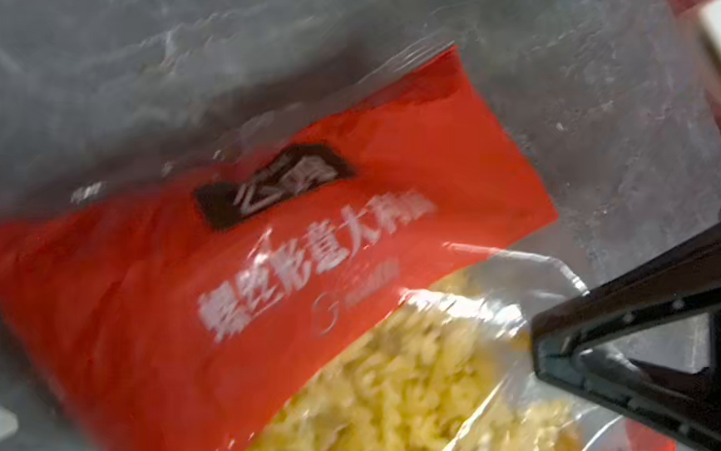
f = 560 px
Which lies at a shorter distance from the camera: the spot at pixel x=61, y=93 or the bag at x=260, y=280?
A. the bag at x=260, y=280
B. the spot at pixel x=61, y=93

A

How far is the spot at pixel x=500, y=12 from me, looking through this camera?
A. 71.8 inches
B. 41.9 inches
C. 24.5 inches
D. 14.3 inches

D

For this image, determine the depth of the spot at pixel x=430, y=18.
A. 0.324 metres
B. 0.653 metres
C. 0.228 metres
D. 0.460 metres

A

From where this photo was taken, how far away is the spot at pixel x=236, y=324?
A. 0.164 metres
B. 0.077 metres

A

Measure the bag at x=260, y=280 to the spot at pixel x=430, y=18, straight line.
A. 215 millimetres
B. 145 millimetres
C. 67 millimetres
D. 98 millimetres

A

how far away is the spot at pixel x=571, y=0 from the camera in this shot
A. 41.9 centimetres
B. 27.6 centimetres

A

